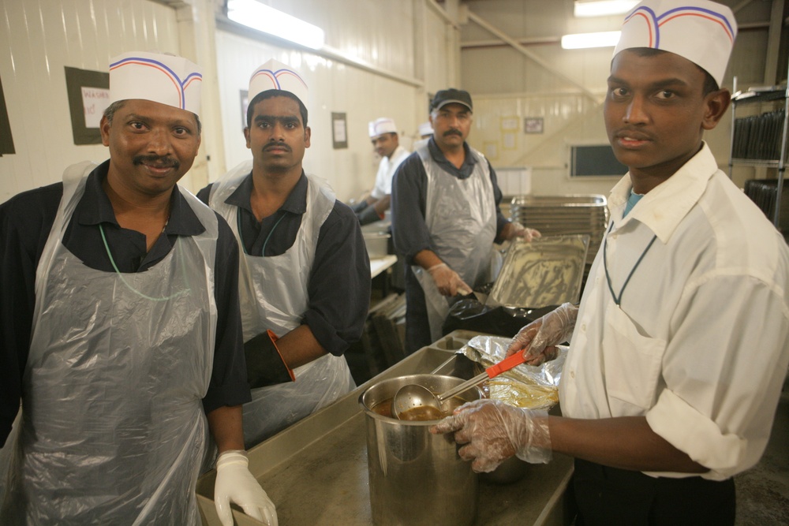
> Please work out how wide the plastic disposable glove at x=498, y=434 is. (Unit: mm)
128 millimetres
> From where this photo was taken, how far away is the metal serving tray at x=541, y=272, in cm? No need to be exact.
276 centimetres
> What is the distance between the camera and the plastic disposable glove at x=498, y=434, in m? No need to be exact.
1.22 metres
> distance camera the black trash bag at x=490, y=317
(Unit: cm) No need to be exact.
230 centimetres
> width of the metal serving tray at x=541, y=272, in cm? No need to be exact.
30 centimetres
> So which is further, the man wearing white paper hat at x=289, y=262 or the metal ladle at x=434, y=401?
the man wearing white paper hat
